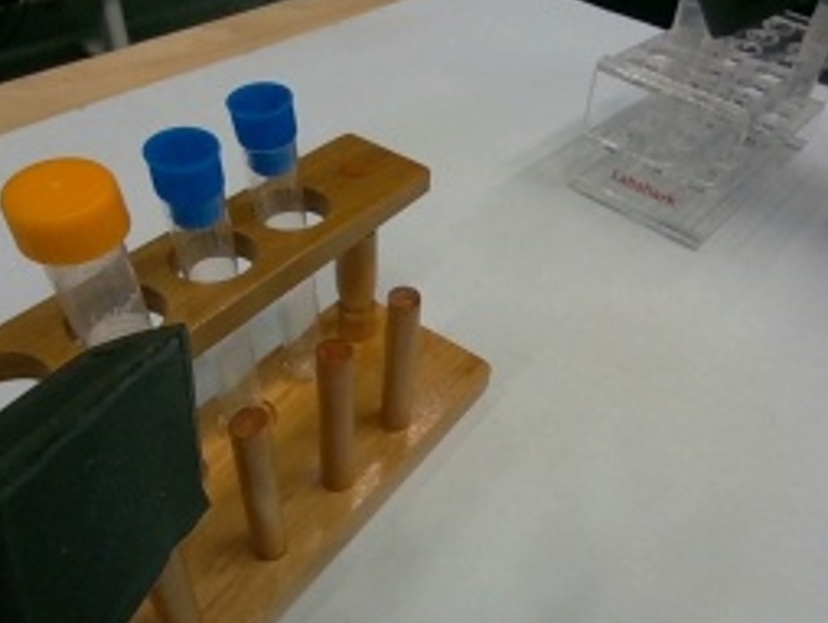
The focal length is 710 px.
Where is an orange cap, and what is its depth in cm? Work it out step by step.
Position in the image: (60, 197)
Edge pixels: (47, 160), (81, 262)
Size in the image = √((81 - 47)² + (262 - 160)²) = 108 px
True size ≈ 2.1 cm
Depth = focal length · true size / size in the image = 710 · 2.1 / 108 = 13.8 cm
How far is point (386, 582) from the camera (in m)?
0.22
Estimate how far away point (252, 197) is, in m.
0.20
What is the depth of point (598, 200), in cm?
38.2
